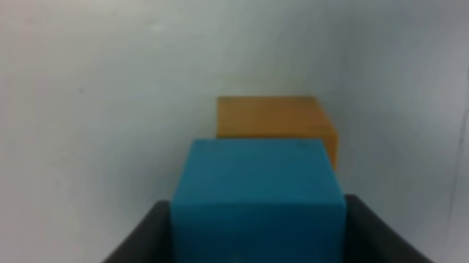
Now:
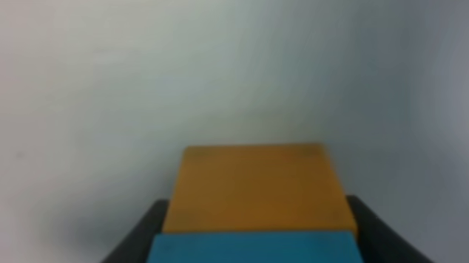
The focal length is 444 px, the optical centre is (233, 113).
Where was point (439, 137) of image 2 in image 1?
[359, 107]
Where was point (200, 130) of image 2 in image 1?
[199, 81]
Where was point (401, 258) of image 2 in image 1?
on the gripper
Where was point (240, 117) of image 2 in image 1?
[228, 76]
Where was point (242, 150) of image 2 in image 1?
[226, 100]
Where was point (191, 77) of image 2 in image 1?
[199, 43]
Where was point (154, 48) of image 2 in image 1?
[177, 19]
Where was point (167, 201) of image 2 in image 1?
on the gripper
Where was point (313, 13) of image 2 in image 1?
[285, 10]
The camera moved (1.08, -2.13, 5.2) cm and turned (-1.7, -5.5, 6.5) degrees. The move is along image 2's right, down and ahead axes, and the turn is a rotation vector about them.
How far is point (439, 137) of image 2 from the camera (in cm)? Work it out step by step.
In image 1: (359, 107)
Lens distortion: small
With the camera's turn undone = (359, 107) rotated by (1.7, 5.5, -6.5) degrees = (404, 76)
Shift in y = 76 - 137 = -61 px
Pixels from centre = 76 - 113 = -37 px
Depth = (focal length × move down - pixels from centre × move ahead) / shift = (444 × (-2.13) - (-37) × 5.2) / (-61) = (-945.72 - (-192.4)) / (-61) = -753.32 / (-61) = 12.3 cm
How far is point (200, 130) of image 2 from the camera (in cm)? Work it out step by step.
In image 1: (199, 81)
Lens distortion: small
With the camera's turn undone = (199, 81) rotated by (1.7, 5.5, -6.5) degrees = (237, 70)
Shift in y = 70 - 130 = -60 px
Pixels from centre = 70 - 113 = -43 px
Depth = (focal length × move down - pixels from centre × move ahead) / shift = (444 × (-2.13) - (-43) × 5.2) / (-60) = (-945.72 - (-223.6)) / (-60) = -722.12 / (-60) = 12.0 cm
